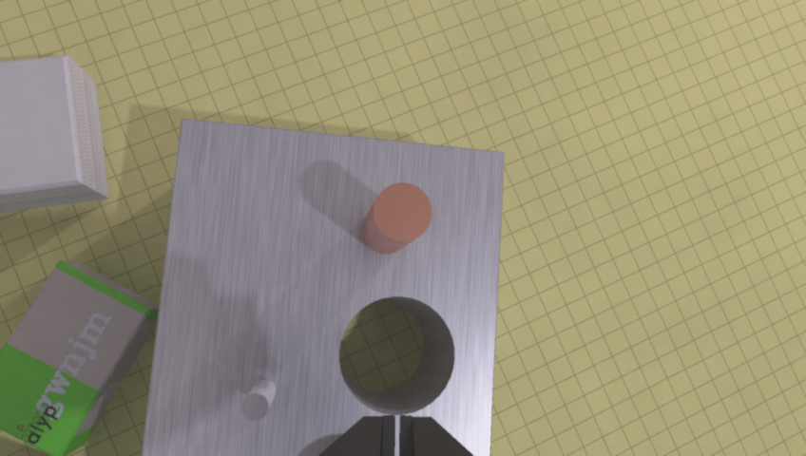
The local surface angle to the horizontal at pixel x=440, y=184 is 0 degrees.
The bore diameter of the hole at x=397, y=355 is 3.5 centimeters.
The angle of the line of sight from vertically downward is 11 degrees.
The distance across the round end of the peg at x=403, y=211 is 1.5 centimeters.
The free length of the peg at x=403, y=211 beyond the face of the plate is 3.8 centimeters.
